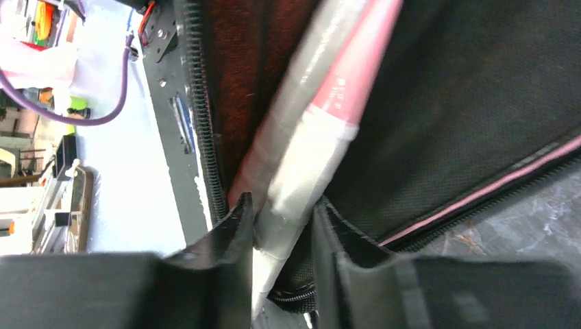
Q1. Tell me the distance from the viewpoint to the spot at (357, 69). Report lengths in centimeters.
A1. Approximately 10.7 centimeters.

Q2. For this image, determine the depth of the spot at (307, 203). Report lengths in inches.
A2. 4.9 inches, roughly.

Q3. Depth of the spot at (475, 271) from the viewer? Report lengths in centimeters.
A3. That's 3.3 centimeters.

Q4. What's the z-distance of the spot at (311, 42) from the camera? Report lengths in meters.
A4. 0.115 meters, roughly.

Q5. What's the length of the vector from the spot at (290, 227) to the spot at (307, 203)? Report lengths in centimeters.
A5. Around 1.4 centimeters.

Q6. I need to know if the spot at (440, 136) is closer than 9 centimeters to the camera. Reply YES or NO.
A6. NO

